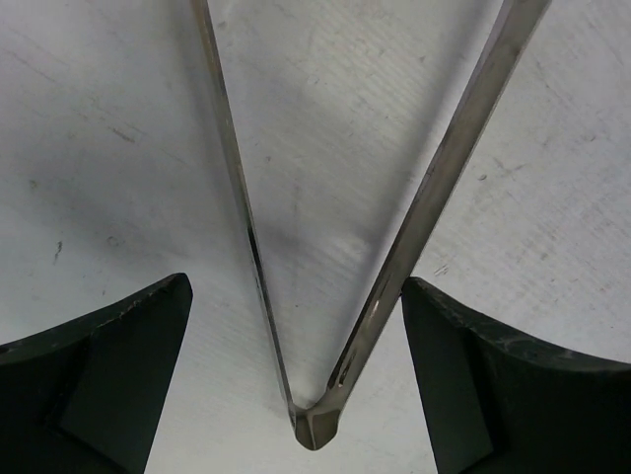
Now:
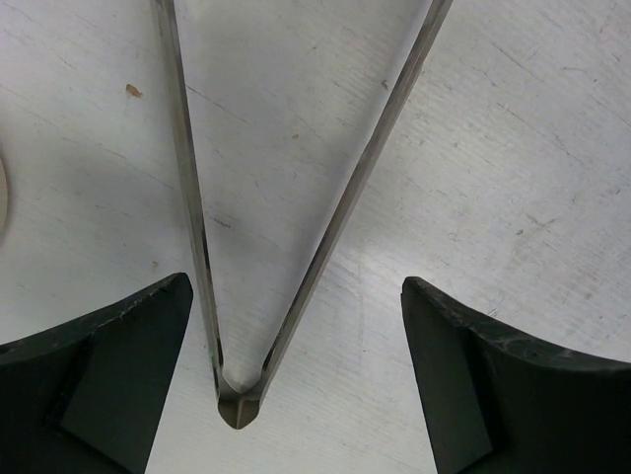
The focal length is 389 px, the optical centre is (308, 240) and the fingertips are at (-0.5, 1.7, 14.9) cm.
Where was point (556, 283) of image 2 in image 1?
[513, 240]
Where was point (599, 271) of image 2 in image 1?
[559, 229]
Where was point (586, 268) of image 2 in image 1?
[546, 224]
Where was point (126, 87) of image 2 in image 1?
out of view
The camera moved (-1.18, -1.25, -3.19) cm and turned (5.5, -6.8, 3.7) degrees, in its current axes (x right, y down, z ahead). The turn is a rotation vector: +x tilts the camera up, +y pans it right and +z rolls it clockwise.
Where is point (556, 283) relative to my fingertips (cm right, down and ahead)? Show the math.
In image 1: (513, 240)
Lens distortion: small, but the parallax is too slight for a reliable depth
Depth ≈ 19.3 cm
Right of the camera ≈ 12.5 cm
Down from the camera ≈ 2.2 cm
Offset = (right, down, depth) - fingertips = (12.5, 2.2, 19.3) - (-0.5, 1.7, 14.9) = (13.0, 0.5, 4.4) cm
Between the fingers? no
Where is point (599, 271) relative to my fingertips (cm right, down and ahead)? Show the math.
In image 1: (559, 229)
Lens distortion: small
With the camera's turn undone = (559, 229) rotated by (-5.5, 6.8, -3.7) degrees = (630, 248)
Shift in x = 630 - 599 = 31 px
Pixels from centre = 630 - 308 = 322 px
Depth = (focal length * move right - pixels from centre * move ahead) / shift = (389 * (-1.18) - 322 * (-3.19)) / 31 = (-459.02 - (-1027.18)) / 31 = 568.16 / 31 = 18.3 cm
Right of the camera ≈ 13.9 cm
Down from the camera ≈ 1.5 cm
Offset = (right, down, depth) - fingertips = (13.9, 1.5, 18.3) - (-0.5, 1.7, 14.9) = (14.4, -0.2, 3.4) cm
Between the fingers? no
